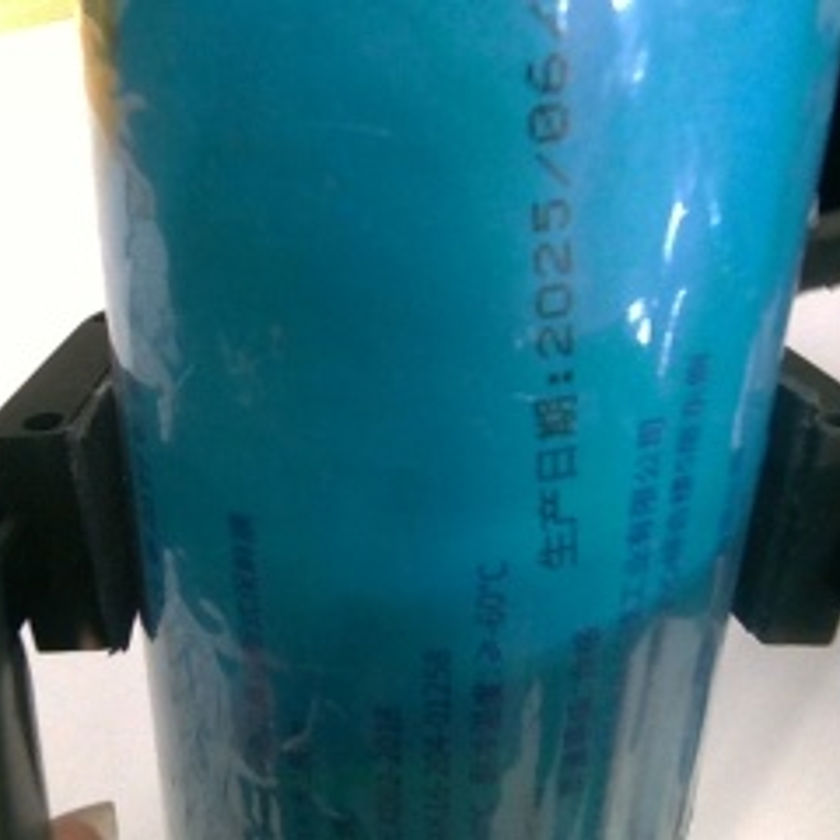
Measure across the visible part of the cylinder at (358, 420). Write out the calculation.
Actual span ≈ 6.4 cm
Opposite edges: (124, 420), (768, 420)
Apparent span = 768 - 124 = 644 px
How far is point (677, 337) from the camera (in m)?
0.06
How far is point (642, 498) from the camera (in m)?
0.07
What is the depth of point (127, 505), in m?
0.09
